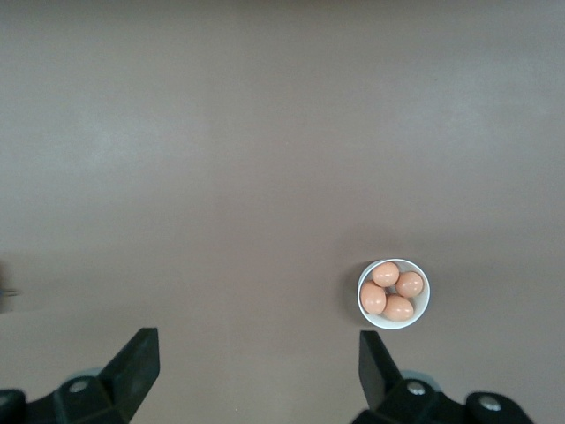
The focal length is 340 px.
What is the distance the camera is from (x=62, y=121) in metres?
0.547

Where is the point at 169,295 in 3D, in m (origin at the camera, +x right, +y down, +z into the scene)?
(-0.198, 0.142, 0.588)

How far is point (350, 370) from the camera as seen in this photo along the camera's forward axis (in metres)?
0.612

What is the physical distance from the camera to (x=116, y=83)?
1.780ft

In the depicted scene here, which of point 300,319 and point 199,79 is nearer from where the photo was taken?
point 199,79

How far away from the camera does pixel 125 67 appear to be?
54.0 centimetres

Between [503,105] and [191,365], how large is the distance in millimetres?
696

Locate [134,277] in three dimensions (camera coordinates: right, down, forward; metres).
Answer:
(-0.257, 0.110, 0.583)

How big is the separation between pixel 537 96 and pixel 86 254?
80.0 cm

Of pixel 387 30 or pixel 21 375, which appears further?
pixel 21 375

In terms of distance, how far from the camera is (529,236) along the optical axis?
59.1cm

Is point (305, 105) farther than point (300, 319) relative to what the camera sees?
No

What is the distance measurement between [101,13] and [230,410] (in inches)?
27.61

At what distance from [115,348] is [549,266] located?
2.561 ft

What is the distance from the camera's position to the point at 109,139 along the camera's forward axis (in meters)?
0.553

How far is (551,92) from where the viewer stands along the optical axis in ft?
1.841

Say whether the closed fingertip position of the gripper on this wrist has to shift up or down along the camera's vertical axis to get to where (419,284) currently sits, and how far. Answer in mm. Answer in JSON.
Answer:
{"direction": "down", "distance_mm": 56}

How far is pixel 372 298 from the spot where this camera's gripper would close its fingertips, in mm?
423

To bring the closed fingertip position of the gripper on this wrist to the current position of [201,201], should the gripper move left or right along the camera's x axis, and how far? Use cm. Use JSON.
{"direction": "left", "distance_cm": 12.7}

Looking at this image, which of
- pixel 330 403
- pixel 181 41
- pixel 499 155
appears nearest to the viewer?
pixel 181 41

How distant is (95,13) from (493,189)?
27.85 inches

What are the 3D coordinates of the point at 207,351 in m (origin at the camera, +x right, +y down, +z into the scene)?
(-0.136, 0.243, 0.601)

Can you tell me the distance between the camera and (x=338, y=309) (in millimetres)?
598

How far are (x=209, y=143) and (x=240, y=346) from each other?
355 millimetres

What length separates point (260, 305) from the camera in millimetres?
594

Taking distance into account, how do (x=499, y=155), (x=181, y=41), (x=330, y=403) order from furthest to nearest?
(x=330, y=403)
(x=499, y=155)
(x=181, y=41)

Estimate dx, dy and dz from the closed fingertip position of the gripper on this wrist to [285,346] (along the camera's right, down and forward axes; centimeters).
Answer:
(1.2, 17.7, 44.0)
